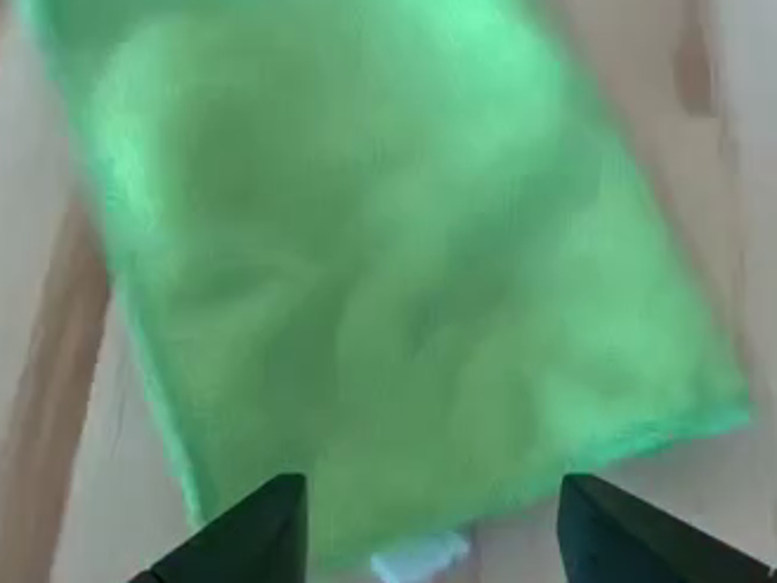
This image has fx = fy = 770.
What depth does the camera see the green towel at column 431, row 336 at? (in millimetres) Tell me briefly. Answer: The green towel is at a depth of 197 mm.
